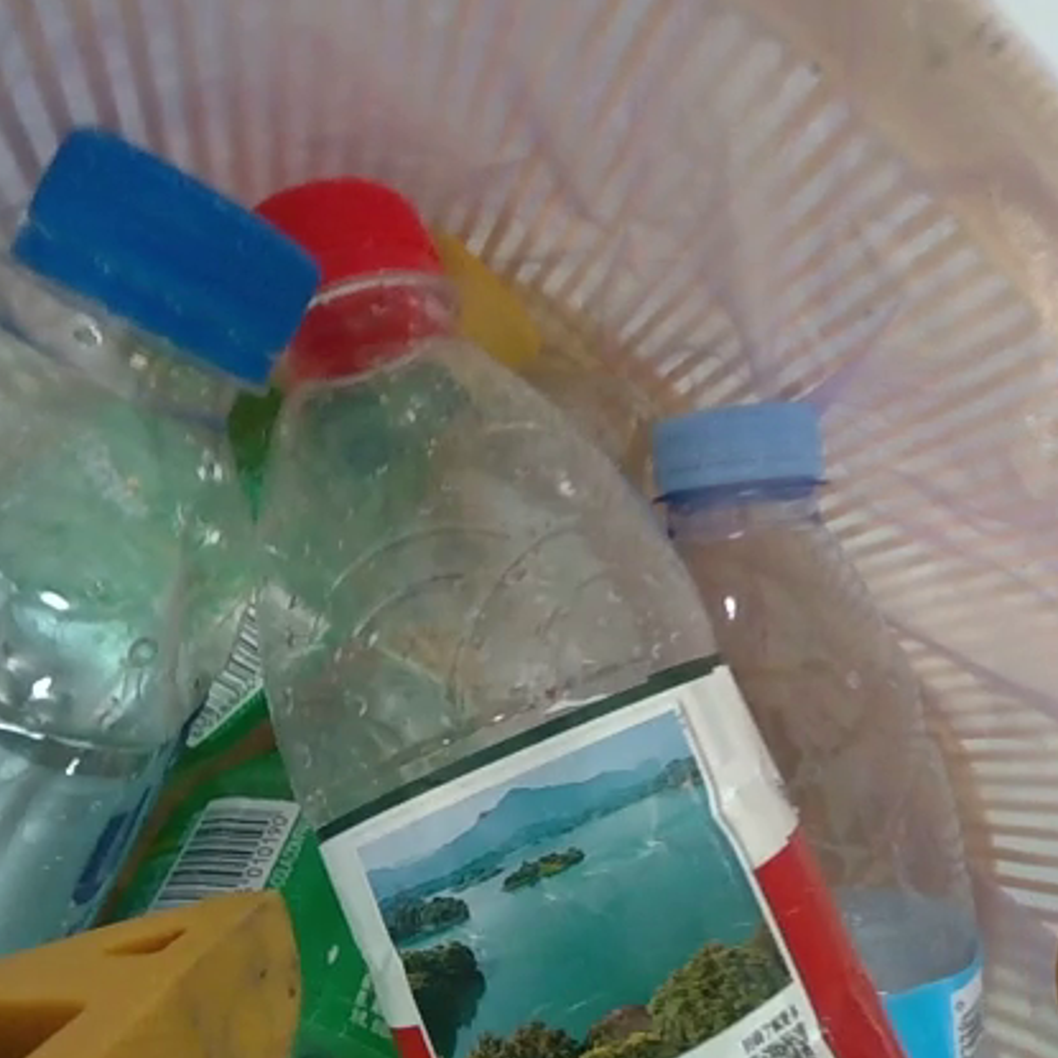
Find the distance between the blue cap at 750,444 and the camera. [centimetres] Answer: 18.0 centimetres
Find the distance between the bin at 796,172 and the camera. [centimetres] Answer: 14.7 centimetres
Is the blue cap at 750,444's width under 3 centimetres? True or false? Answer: true
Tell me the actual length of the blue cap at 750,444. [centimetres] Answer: 3.1 centimetres
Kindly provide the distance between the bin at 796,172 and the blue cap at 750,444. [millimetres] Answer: 49 millimetres
